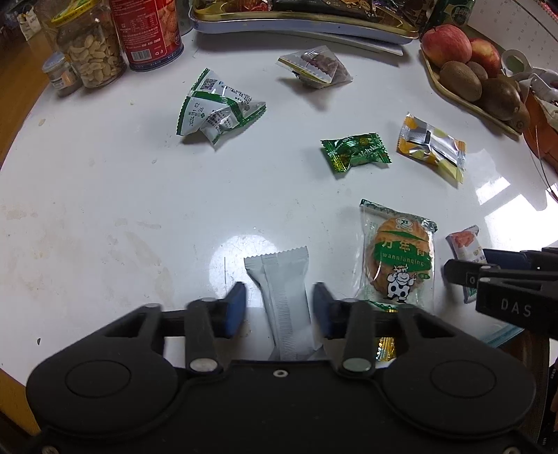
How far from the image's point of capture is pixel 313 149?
215 mm

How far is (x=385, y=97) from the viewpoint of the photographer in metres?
0.251

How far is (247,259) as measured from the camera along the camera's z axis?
0.169m

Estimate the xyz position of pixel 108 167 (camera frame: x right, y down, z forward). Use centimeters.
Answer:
(-16.0, -5.6, 19.6)

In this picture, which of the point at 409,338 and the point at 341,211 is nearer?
the point at 409,338

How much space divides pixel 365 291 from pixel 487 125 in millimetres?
320

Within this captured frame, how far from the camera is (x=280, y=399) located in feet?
0.162

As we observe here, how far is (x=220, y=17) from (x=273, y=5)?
61 mm

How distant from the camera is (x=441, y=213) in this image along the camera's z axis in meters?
0.205

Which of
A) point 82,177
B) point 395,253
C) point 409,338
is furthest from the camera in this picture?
point 82,177

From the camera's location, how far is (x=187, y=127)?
0.194 m

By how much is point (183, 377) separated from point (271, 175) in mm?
170

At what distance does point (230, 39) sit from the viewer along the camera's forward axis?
0.273 metres

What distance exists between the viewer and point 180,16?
0.235 m

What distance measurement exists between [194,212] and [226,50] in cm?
22.0

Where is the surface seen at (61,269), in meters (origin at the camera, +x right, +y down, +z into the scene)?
(-0.188, 0.035, 0.161)

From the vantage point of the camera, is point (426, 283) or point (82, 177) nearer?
point (426, 283)

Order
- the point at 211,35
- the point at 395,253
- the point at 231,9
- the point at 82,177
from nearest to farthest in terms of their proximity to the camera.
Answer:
the point at 395,253
the point at 82,177
the point at 231,9
the point at 211,35

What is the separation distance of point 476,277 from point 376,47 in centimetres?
29.5

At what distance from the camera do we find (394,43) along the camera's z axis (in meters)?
0.260

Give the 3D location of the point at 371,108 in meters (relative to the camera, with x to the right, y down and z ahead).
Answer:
(0.094, -0.125, 0.242)

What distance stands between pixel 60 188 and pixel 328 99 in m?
0.288

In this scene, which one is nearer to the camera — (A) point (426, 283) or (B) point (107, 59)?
(A) point (426, 283)
